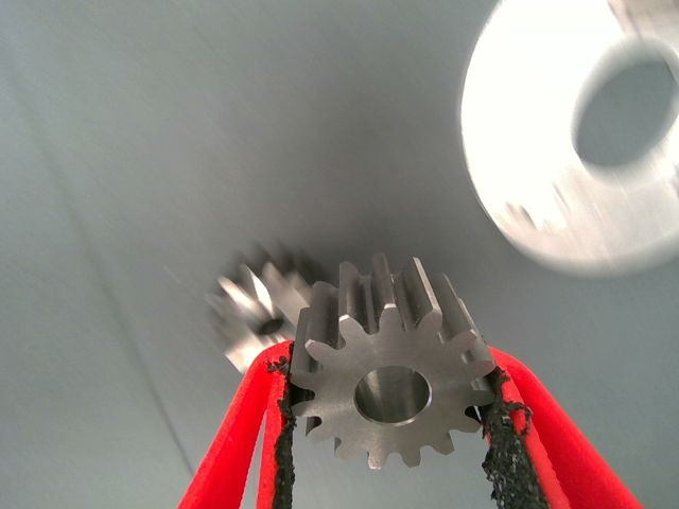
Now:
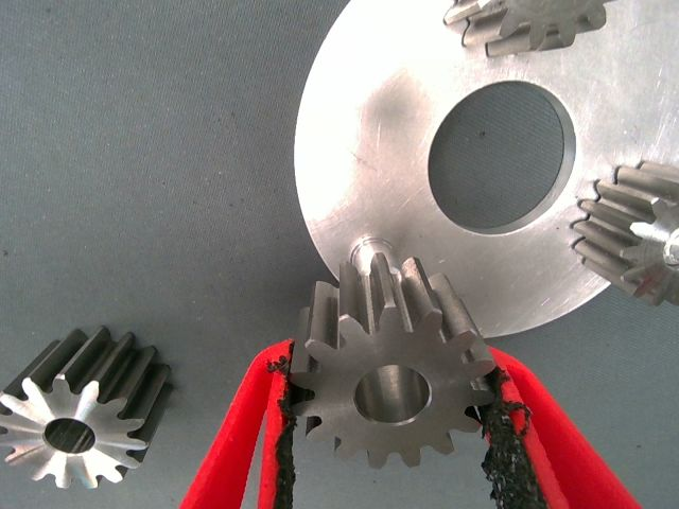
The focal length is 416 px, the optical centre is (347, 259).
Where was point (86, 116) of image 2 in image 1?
[304, 61]
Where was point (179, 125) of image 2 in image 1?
[375, 72]
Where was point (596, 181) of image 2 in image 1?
out of view
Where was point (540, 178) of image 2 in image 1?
[649, 131]
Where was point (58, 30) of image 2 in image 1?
out of view
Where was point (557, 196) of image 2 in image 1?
[664, 145]
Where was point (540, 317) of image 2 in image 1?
[638, 249]
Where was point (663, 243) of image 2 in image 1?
out of view
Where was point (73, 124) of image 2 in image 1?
[293, 67]
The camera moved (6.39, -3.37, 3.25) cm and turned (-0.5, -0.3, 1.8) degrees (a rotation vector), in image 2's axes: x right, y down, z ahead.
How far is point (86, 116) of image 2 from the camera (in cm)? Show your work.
In image 1: (304, 61)
Lens distortion: small
Corrected for the turn = (304, 61) rotated by (0.5, 0.3, -1.8) degrees = (300, 58)
Shift in x = 300 - 86 = 214 px
Pixels from centre = 300 - 347 = -47 px
Depth = (focal length · move right - pixels from centre · move ahead) / shift = (416 · 6.39 - (-47) · 3.25) / 214 = (2658.24 - (-152.75)) / 214 = 2810.99 / 214 = 13.1 cm
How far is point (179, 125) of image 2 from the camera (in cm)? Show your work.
In image 1: (375, 72)
Lens distortion: small
Corrected for the turn = (375, 72) rotated by (0.5, 0.3, -1.8) degrees = (371, 67)
Shift in x = 371 - 179 = 192 px
Pixels from centre = 371 - 347 = 24 px
Depth = (focal length · move right - pixels from centre · move ahead) / shift = (416 · 6.39 - 24 · 3.25) / 192 = (2658.24 - 78) / 192 = 2580.24 / 192 = 13.4 cm
